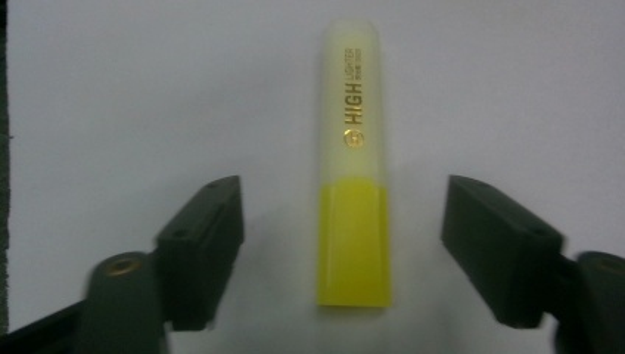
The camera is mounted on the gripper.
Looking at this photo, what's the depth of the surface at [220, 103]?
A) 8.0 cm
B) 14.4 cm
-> B
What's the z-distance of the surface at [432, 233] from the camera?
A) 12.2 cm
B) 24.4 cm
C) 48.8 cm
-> A
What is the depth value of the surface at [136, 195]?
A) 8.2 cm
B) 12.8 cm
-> B
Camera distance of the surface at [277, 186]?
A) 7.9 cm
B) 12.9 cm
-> B
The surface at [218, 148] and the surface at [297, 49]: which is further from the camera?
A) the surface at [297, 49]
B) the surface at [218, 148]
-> A
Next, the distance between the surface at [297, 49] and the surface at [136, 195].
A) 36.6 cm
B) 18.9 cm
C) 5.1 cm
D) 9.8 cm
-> D
